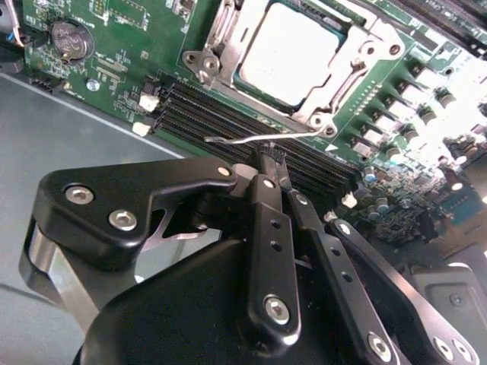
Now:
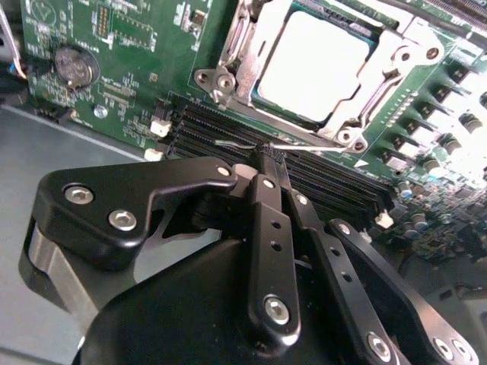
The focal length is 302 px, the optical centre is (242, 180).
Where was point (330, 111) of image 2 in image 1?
[304, 96]
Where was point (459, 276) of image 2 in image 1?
[414, 257]
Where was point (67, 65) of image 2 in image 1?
[63, 37]
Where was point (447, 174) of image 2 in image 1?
[406, 161]
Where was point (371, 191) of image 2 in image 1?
[340, 174]
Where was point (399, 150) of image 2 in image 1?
[365, 137]
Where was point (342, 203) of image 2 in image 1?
[313, 184]
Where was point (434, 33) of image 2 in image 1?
[396, 32]
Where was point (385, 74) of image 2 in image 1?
[353, 66]
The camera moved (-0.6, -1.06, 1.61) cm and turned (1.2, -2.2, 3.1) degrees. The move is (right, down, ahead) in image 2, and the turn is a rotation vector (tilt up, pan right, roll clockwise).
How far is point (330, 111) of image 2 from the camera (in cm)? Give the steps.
Match in image 1: (304, 96)
Lens distortion: small
With the camera's turn undone = (304, 96) rotated by (-1.2, 2.2, -3.1) degrees = (311, 99)
Parallax in x = 311 - 330 = -19 px
Pixels from centre = 311 - 242 = 69 px
Depth = (focal length * move right - pixels from centre * move ahead) / parallax = (302 * (-0.6) - 69 * 1.61) / (-19) = (-181.2 - 111.09) / (-19) = -292.29 / (-19) = 15.4 cm
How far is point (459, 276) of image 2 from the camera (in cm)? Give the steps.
Match in image 1: (414, 257)
Lens distortion: small
With the camera's turn undone = (414, 257) rotated by (-1.2, 2.2, -3.1) degrees = (435, 256)
Parallax in x = 435 - 459 = -24 px
Pixels from centre = 435 - 242 = 193 px
Depth = (focal length * move right - pixels from centre * move ahead) / parallax = (302 * (-0.6) - 193 * 1.61) / (-24) = (-181.2 - 310.73) / (-24) = -491.93 / (-24) = 20.5 cm
